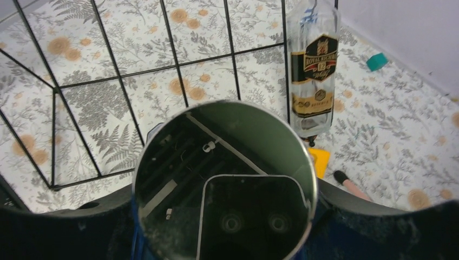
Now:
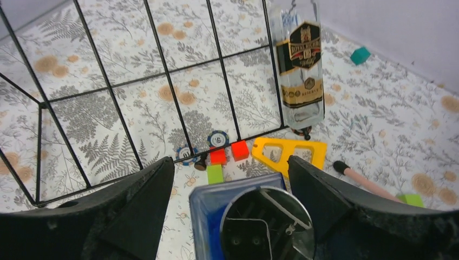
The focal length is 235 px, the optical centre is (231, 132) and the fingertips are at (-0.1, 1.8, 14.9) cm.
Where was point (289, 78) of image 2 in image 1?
[300, 88]
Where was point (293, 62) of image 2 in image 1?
[306, 74]
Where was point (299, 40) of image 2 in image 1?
[315, 52]
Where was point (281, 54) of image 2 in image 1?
[295, 64]
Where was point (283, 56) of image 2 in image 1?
[297, 66]
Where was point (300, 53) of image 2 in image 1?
[315, 66]
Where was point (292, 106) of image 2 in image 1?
[300, 115]
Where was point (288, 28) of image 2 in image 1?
[306, 37]
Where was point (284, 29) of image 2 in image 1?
[301, 39]
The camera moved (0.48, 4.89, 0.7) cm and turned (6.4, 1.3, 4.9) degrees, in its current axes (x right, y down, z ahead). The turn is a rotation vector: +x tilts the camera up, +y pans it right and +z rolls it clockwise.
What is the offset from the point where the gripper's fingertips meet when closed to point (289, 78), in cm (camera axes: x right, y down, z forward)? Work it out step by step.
In image 1: (300, 88)
Lens distortion: small
With the camera's turn undone = (300, 88) rotated by (-6.4, -1.3, -4.9) degrees = (290, 110)
Parallax in y = 110 - 78 = 32 px
Pixels from centre = 110 - 132 = -22 px
Depth = (focal length * move down - pixels from centre * move ahead) / parallax = (235 * 4.89 - (-22) * 0.7) / 32 = (1149.15 - (-15.4)) / 32 = 1164.55 / 32 = 36.4 cm
Right of the camera = (x - centre x) * depth / focal length = (289 - 231) * 36.4 / 235 = 9.0 cm
Down from the camera = (y - centre y) * depth / focal length = (78 - 132) * 36.4 / 235 = -8.4 cm
Offset = (right, down, depth) - fingertips = (9.0, -8.4, 36.4) - (-0.1, 1.8, 14.9) = (9.1, -10.2, 21.5) cm
Would the fingertips close on that exact spot? no
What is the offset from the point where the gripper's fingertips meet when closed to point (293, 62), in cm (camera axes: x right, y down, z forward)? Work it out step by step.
In image 1: (306, 74)
Lens distortion: small
With the camera's turn undone = (306, 74) rotated by (-6.4, -1.3, -4.9) degrees = (295, 96)
Parallax in y = 96 - 62 = 34 px
Pixels from centre = 96 - 132 = -36 px
Depth = (focal length * move down - pixels from centre * move ahead) / parallax = (235 * 4.89 - (-36) * 0.7) / 34 = (1149.15 - (-25.2)) / 34 = 1174.35 / 34 = 34.5 cm
Right of the camera = (x - centre x) * depth / focal length = (293 - 231) * 34.5 / 235 = 9.1 cm
Down from the camera = (y - centre y) * depth / focal length = (62 - 132) * 34.5 / 235 = -10.3 cm
Offset = (right, down, depth) - fingertips = (9.1, -10.3, 34.5) - (-0.1, 1.8, 14.9) = (9.2, -12.1, 19.6) cm
Would the fingertips close on that exact spot? no
